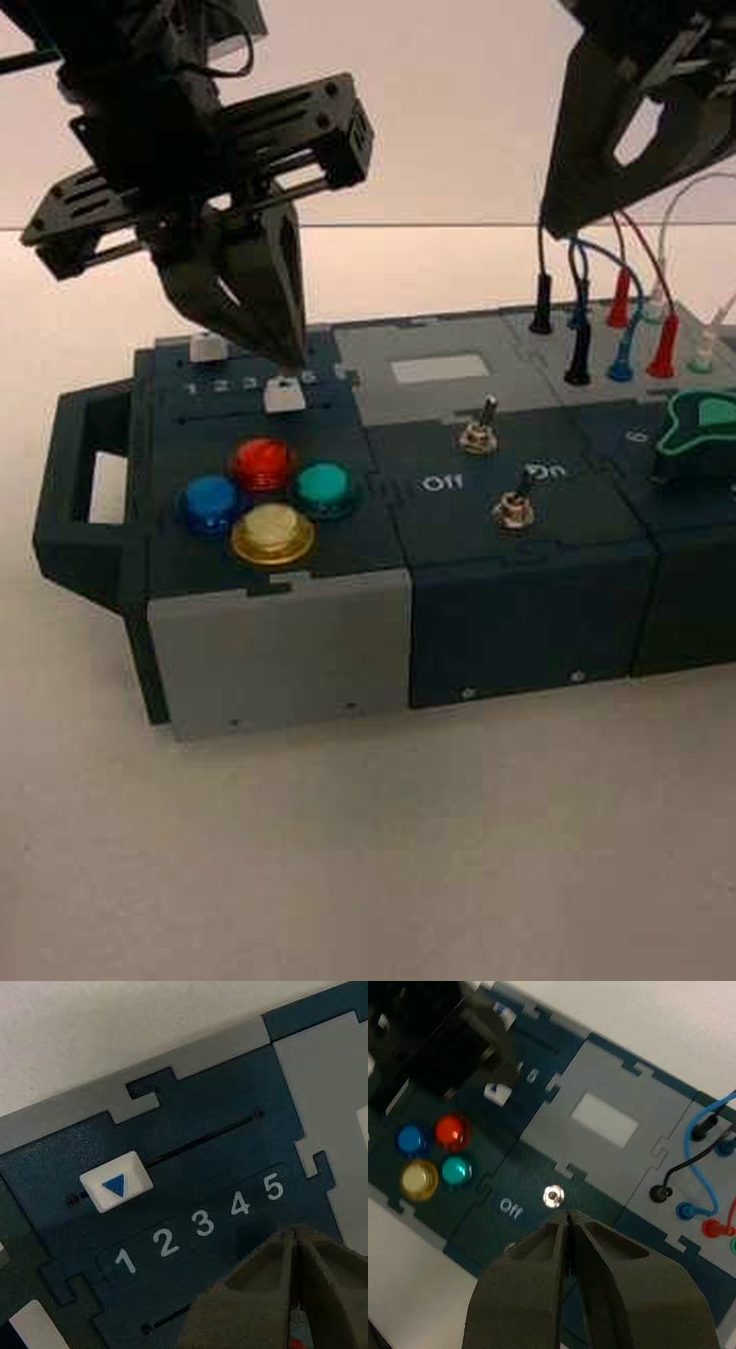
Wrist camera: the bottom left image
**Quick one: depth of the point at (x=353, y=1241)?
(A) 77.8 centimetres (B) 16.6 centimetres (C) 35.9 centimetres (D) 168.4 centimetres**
B

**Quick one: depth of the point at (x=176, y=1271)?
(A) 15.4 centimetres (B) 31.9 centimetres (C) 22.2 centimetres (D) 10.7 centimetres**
A

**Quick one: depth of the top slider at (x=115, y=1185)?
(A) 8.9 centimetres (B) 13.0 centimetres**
B

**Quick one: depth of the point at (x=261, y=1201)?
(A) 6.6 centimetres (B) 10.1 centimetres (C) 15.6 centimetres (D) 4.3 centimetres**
C

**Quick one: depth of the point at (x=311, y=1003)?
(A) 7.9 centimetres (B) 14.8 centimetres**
B

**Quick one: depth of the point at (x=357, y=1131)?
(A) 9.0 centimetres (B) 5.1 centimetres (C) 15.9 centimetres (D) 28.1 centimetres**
C

